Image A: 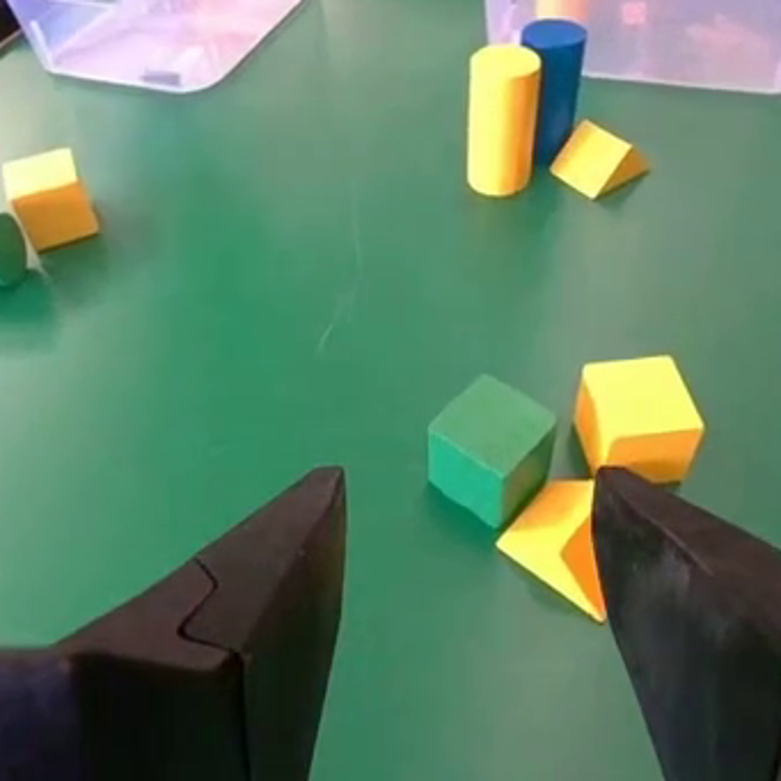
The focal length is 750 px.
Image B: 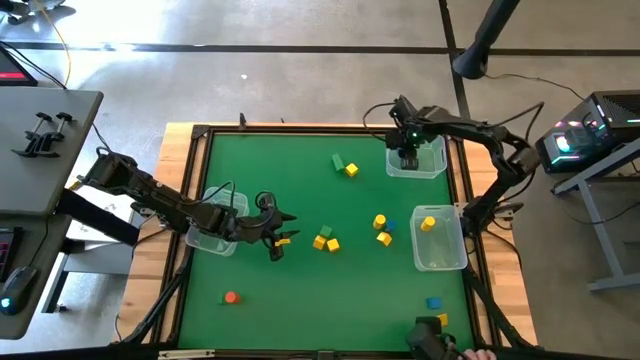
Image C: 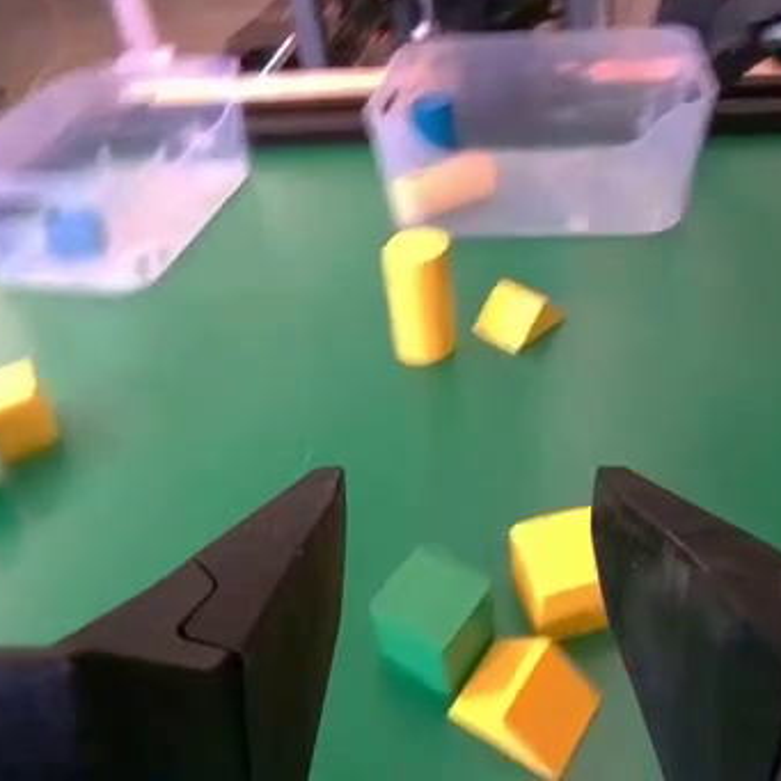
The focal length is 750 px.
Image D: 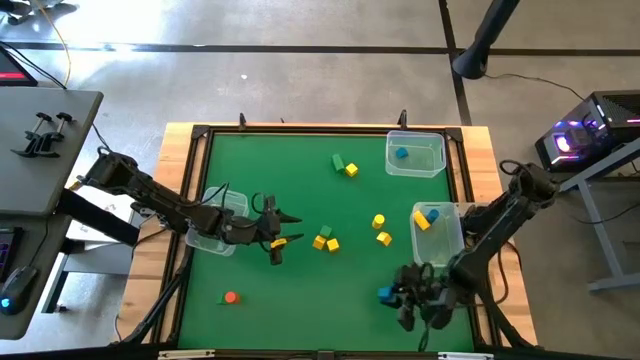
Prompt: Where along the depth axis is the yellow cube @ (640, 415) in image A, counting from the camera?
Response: ~22.7 centimetres

